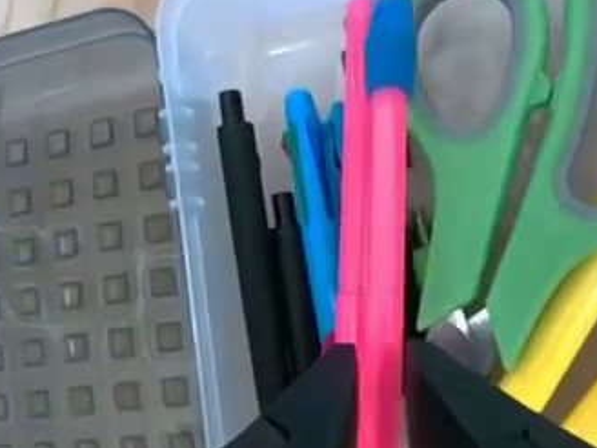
Prompt: How far is the pink pen near (381, 208) from the tool's pointing line, up or down, in the wrist camera image, in centimetres? Reply in plain English.
Response: The vertical component of the pink pen near (381, 208)'s offset from the gripper axis, in the wrist image, is 3.0 cm up.

